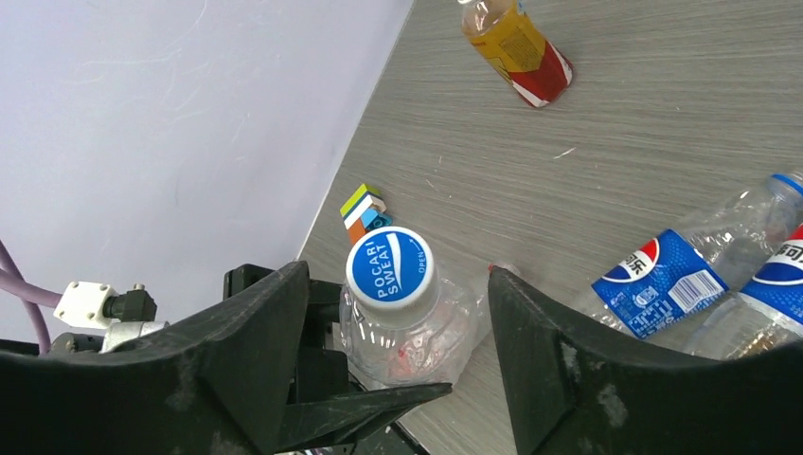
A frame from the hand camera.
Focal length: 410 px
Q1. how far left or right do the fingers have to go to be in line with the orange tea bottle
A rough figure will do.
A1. 0.11 metres right

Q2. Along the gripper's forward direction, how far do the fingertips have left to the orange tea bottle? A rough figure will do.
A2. ~0.33 metres

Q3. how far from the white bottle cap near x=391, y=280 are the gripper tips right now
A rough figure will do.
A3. ~0.02 metres

